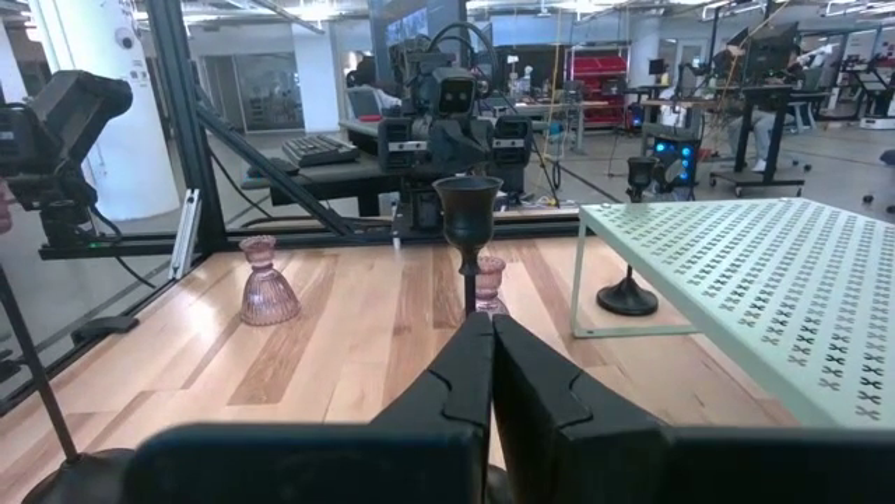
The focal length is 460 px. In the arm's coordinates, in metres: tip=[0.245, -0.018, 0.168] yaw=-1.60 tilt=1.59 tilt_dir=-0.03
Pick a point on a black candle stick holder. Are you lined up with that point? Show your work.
Black candle stick holder: at (467, 193)
Where the gripper would land, going straight down: below the picture
Error right in the picture ≈ -0.002 m
Error up in the picture ≈ 0.107 m
Picture right, in the arm's axes = (cos(yaw), sin(yaw)) = (cos(-1.60), sin(-1.60)) = (-0.029, -1.000)
Picture up, in the arm's axes = (-sin(yaw), cos(yaw)) = (1.000, -0.029)
Move = error right * picture right + error up * picture up = -0.002 * (-0.029, -1.000) + 0.107 * (1.000, -0.029) = (0.107, -0.001) m
Target = tip + move = (0.245, -0.018) + (0.107, -0.001) = (0.352, -0.019) m
Distance to move = sqrt(0.107^2 + (-0.001)^2) = 0.107 m
Lined up (within 0.02 m)? 0.107 >= 0.02, so no
